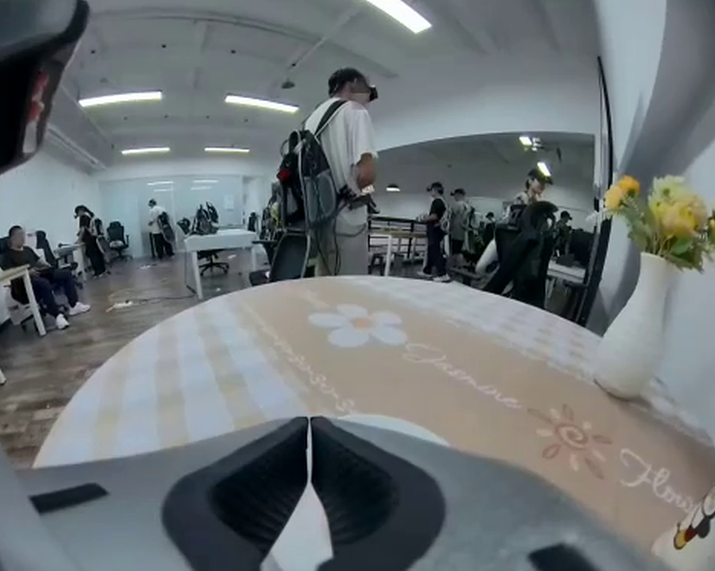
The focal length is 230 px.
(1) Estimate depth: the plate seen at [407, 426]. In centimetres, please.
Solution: 18.3 cm
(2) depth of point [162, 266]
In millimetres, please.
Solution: 3975 mm
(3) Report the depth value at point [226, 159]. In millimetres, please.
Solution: 5014 mm
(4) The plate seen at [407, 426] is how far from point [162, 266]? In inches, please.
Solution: 226.1 in
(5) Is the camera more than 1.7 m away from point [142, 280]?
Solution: yes
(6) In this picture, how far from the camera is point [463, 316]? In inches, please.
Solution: 19.9 in
